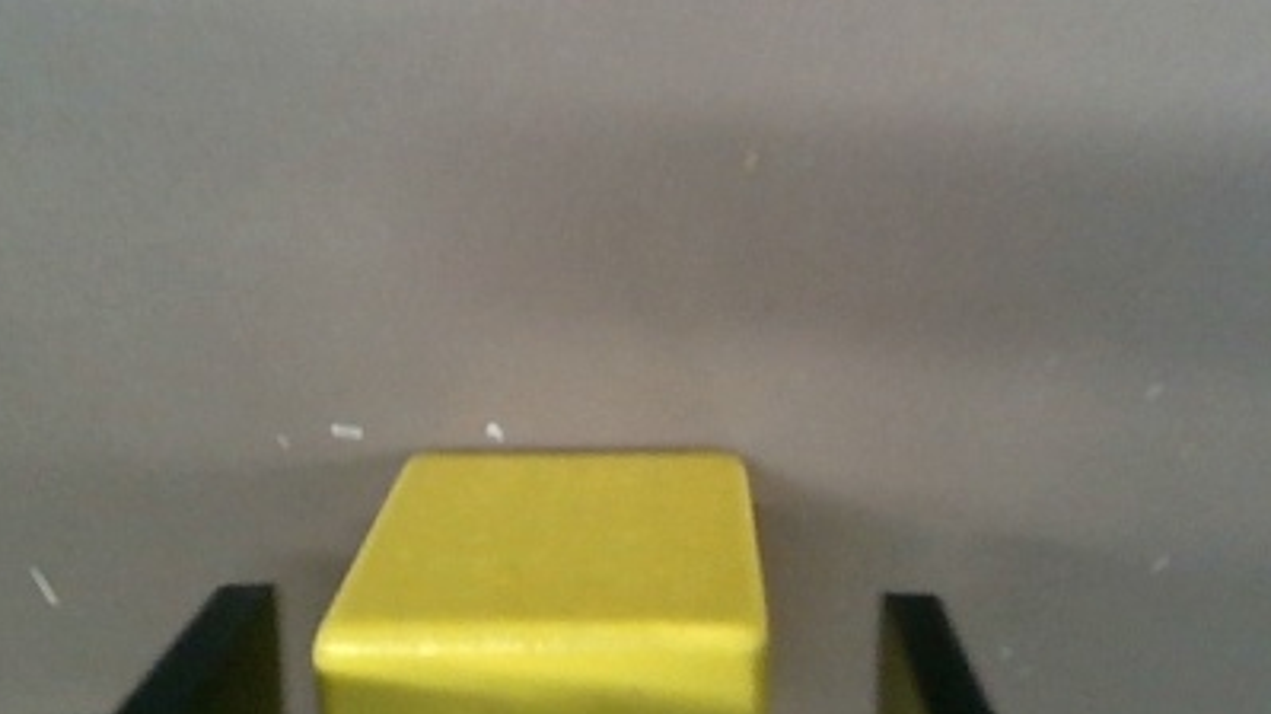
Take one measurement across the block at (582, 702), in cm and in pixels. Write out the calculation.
True size ≈ 4.8 cm
Opposite edges: (323, 702), (766, 702)
Apparent size = 766 - 323 = 443 px
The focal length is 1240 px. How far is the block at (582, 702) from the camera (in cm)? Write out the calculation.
Distance from the camera = focal length × true size / apparent size = 1240 × 4.8 / 443 = 13.4 cm
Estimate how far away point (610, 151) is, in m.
0.17
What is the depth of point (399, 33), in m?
0.17
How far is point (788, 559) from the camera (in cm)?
18.4
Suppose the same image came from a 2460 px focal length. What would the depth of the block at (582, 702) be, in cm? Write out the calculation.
Distance from the camera = focal length × true size / apparent size = 2460 × 4.8 / 443 = 26.7 cm
